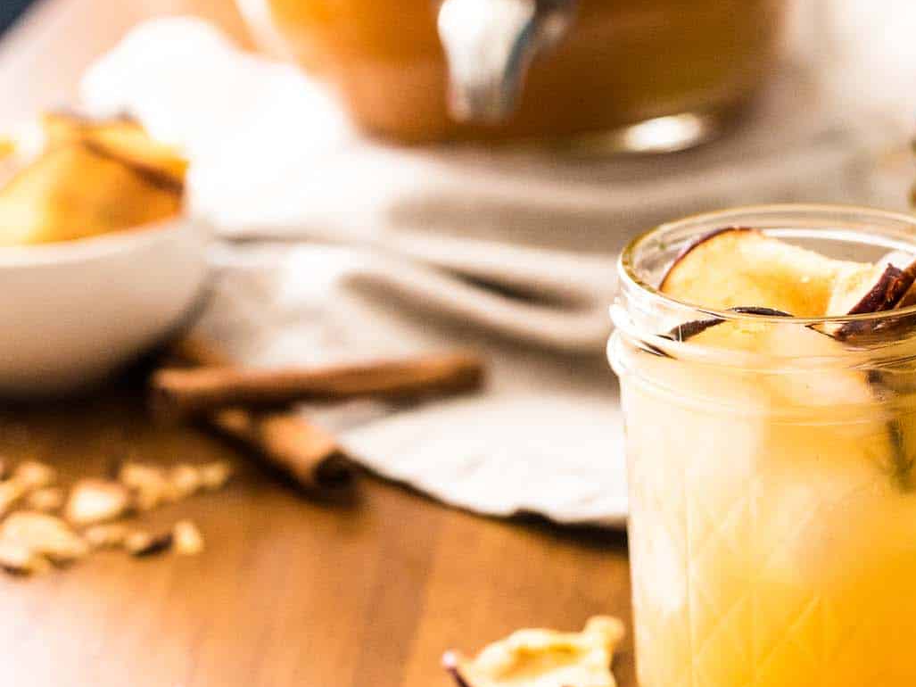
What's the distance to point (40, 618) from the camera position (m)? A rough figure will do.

0.63 m

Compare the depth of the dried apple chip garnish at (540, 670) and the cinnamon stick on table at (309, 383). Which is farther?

the cinnamon stick on table

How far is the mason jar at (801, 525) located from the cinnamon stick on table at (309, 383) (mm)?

183 mm

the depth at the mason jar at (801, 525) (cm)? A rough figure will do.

55 cm

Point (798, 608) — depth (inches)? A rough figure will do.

22 in

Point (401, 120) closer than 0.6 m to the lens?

no

